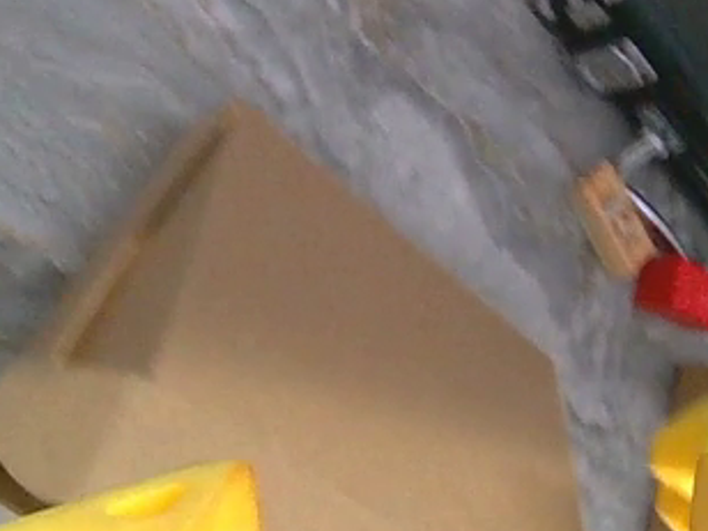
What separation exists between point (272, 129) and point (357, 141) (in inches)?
2.81

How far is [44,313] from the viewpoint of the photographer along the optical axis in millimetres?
348

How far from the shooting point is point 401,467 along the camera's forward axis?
11.47 inches

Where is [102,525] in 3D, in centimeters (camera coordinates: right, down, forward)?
(-2.1, 2.1, 8.0)

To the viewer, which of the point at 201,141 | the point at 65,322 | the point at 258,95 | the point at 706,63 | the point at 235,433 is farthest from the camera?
the point at 706,63

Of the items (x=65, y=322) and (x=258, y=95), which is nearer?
(x=65, y=322)

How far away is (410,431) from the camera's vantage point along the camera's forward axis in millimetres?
306

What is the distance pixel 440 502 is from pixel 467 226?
183 mm

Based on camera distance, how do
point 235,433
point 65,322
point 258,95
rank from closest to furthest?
1. point 235,433
2. point 65,322
3. point 258,95

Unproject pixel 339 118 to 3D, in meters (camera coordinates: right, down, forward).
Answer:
(-0.006, -0.067, 0.410)

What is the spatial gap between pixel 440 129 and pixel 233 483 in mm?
365

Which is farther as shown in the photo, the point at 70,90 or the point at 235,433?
the point at 70,90

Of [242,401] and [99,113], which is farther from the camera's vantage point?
[99,113]

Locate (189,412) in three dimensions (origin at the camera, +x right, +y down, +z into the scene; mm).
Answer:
(-41, 37, 241)

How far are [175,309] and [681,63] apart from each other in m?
0.305

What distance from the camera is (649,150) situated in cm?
48.0

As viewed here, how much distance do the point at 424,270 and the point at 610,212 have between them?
153 millimetres

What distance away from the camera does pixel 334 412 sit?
282 mm

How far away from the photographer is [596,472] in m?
0.494

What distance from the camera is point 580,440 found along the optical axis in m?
0.488

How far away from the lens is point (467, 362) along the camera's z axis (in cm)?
36.3

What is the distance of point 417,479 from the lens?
294 mm

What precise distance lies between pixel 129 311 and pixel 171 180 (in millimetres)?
74
